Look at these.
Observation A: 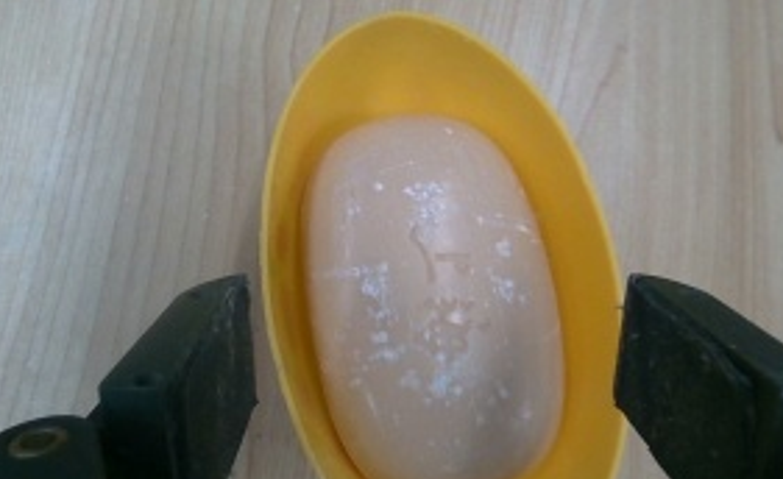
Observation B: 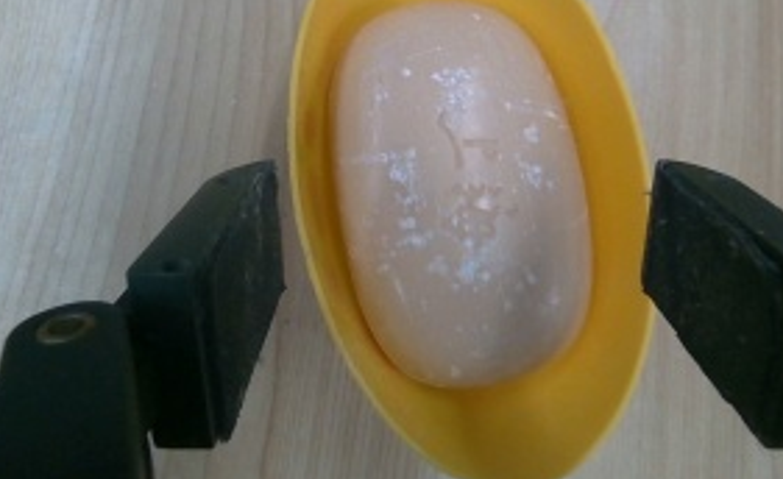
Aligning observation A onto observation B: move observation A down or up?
up

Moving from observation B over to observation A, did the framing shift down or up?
up

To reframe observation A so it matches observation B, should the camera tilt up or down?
down

